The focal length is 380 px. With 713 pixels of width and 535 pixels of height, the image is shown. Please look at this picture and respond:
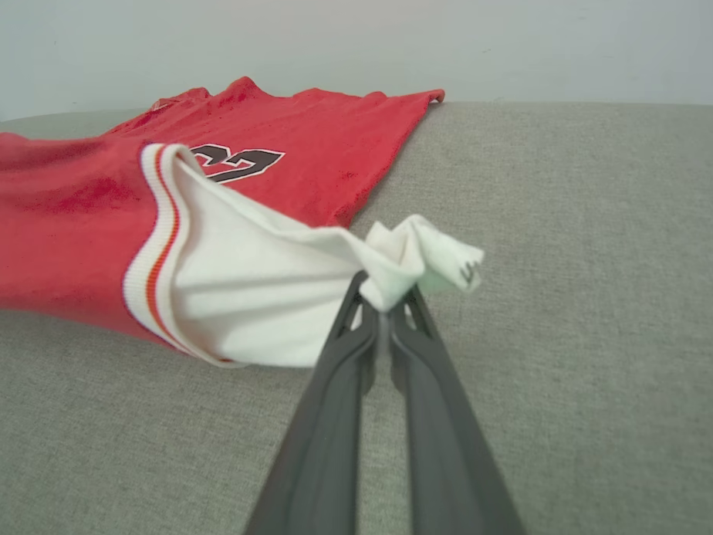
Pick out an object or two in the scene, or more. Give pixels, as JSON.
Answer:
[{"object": "garment", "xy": [248, 286]}]

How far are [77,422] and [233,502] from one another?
0.321ft

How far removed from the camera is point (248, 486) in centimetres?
16.4

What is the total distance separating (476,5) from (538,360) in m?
0.43

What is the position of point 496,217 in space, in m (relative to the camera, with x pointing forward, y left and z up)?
(0.229, -0.087, 0.031)

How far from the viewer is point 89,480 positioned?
0.18 meters

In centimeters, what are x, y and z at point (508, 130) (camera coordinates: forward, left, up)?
(29.4, -12.2, 11.0)

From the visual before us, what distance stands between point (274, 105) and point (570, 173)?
0.30 meters

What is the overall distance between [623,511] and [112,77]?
82.8 cm

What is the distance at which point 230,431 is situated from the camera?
17.9 centimetres

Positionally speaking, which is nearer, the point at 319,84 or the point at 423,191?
the point at 423,191

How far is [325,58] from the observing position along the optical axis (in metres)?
0.51

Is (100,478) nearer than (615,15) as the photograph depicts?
Yes

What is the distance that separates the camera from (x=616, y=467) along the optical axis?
0.14 metres

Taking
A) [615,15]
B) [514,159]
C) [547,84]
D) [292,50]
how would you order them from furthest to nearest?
[292,50]
[547,84]
[615,15]
[514,159]

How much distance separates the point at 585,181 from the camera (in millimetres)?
238

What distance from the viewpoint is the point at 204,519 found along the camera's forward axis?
0.16 m

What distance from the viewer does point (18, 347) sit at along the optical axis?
0.23 meters
